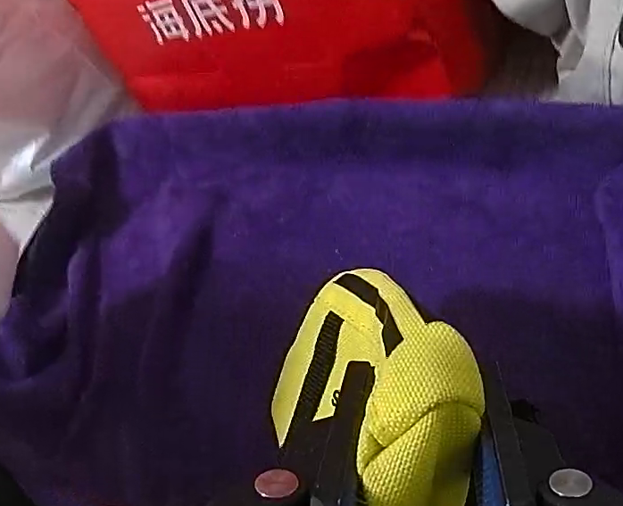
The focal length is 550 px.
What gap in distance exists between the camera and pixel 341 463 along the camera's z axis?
8.5 centimetres

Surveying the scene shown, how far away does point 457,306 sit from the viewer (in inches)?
8.03

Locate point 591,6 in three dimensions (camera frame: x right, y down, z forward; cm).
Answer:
(10.7, -9.9, 18.2)

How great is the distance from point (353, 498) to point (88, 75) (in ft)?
1.176

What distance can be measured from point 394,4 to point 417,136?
0.060m

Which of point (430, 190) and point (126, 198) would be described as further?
point (126, 198)

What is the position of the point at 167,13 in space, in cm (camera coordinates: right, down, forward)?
(-8.2, -12.5, 26.8)

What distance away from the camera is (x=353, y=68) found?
24.7cm

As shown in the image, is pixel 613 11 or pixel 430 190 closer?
pixel 613 11

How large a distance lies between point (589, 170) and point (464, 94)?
0.078 metres

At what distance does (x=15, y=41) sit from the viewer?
315 mm

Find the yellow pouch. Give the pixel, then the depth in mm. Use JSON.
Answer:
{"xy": [403, 435], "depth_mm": 91}

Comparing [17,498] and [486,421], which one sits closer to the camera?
[486,421]

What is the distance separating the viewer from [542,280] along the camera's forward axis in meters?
0.195

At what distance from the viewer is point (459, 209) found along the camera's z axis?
0.751 ft

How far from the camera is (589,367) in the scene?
0.169m

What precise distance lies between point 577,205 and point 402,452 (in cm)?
15.7

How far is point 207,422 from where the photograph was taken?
216 millimetres
